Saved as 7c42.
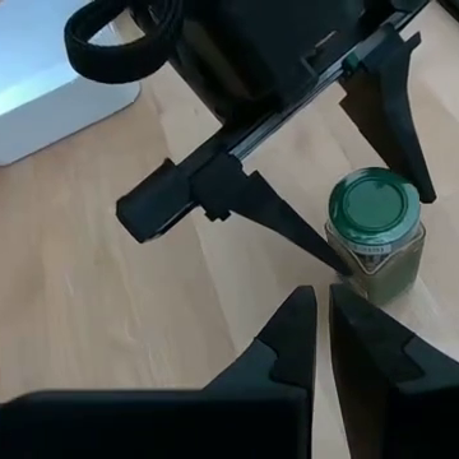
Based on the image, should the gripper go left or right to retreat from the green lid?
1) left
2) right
1)
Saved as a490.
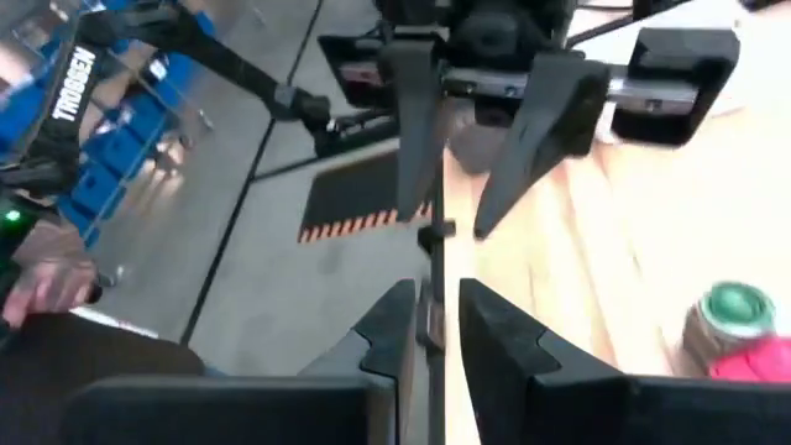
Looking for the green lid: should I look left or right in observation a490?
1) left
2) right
2)
